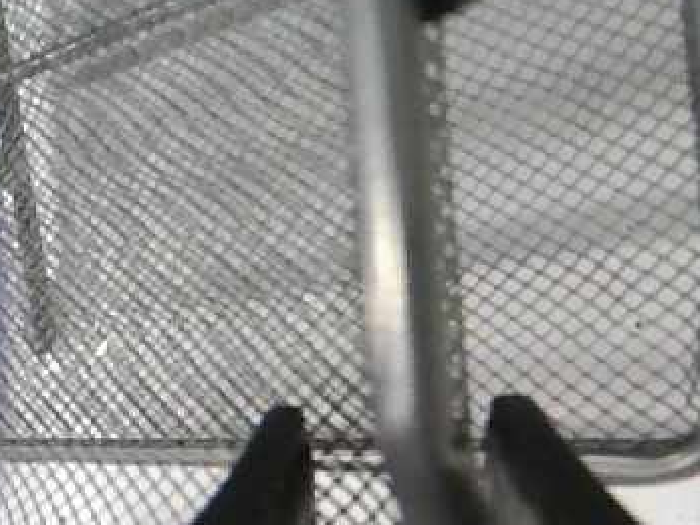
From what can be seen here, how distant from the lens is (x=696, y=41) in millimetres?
111

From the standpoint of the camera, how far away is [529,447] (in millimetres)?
90

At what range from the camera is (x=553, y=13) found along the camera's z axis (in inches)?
8.06

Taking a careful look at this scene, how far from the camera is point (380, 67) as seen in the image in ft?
0.252

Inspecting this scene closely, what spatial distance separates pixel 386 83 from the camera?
3.03 inches

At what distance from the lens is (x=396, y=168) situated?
0.256 ft

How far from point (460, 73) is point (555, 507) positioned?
15.3 cm

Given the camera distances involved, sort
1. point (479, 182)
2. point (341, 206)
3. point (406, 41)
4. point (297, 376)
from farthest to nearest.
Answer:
1. point (297, 376)
2. point (341, 206)
3. point (479, 182)
4. point (406, 41)

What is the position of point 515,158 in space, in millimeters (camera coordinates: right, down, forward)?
(35, -22, 210)

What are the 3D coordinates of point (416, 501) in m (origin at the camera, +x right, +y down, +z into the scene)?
(0.006, 0.020, 0.086)

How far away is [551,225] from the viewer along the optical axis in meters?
0.209

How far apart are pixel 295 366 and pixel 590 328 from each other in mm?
104

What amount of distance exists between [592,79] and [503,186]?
31 mm

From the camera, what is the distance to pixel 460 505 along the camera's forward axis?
3.45 inches

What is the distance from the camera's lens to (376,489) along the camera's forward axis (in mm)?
257

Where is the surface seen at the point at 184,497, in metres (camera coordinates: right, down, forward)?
(-0.051, 0.073, 0.317)

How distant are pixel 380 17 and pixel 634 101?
0.131 m

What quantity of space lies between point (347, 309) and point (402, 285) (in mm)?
166

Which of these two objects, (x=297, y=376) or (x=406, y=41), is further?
(x=297, y=376)

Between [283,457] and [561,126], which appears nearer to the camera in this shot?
[283,457]

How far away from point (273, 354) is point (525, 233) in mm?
98

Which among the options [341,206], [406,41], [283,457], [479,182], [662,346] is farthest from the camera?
[341,206]

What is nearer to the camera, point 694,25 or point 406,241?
point 406,241
